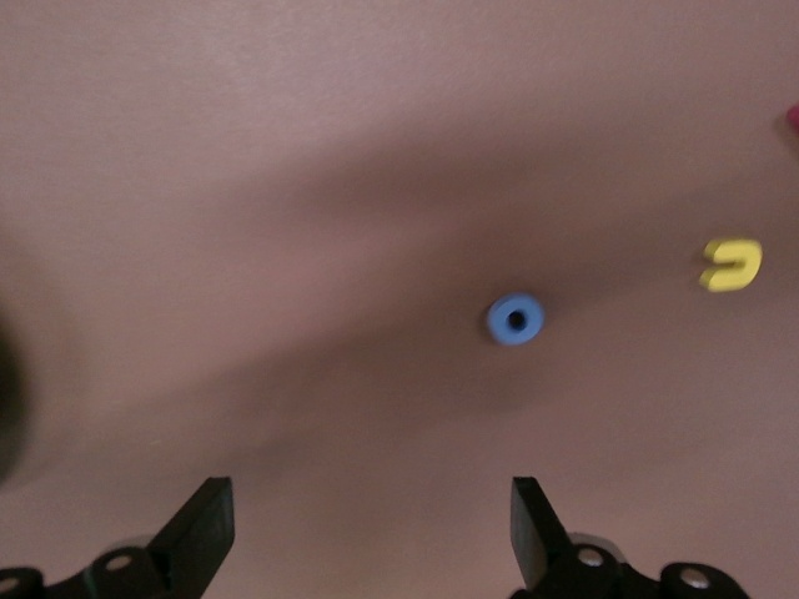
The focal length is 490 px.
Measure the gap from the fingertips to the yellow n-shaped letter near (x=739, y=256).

7.9 in

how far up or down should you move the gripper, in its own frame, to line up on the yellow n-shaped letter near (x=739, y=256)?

3.1 in up

